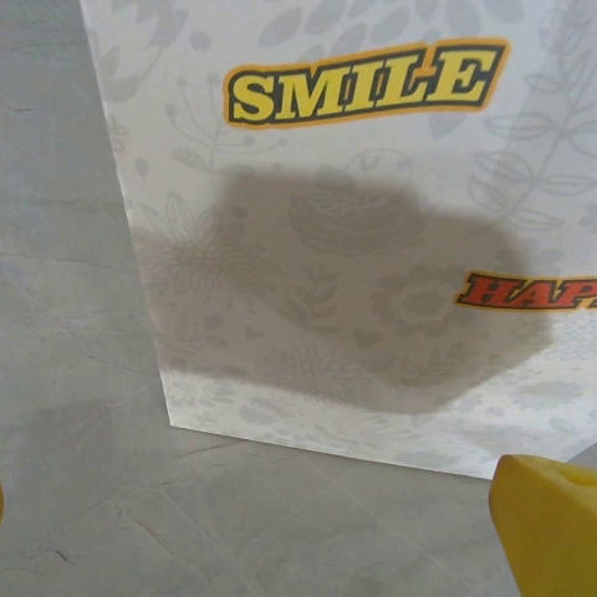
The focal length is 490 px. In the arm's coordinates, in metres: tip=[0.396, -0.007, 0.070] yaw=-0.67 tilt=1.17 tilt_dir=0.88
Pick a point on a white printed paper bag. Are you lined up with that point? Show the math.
White printed paper bag: pixel (347, 249)
Going straight down, the gripper lands at: (236, 554)
Gap right in the picture ≈ 0.015 m
Gap up in the picture ≈ 0.023 m
Picture right, in the arm's axes = (cos(yaw), sin(yaw)) = (cos(-0.67), sin(-0.67)) = (0.784, -0.621)
Picture up, in the arm's axes = (-sin(yaw), cos(yaw)) = (0.621, 0.784)
Move = gap right × picture right + gap up × picture up = 0.015 × (0.784, -0.621) + 0.023 × (0.621, 0.784) = (0.026, 0.009) m
Goal = tip + move = (0.396, -0.007) + (0.026, 0.009) = (0.422, 0.002) m
Length of the move = √(0.026² + 0.009²) = 0.028 m
Lined up (within 0.02 m)? 0.028 ≥ 0.02, so no
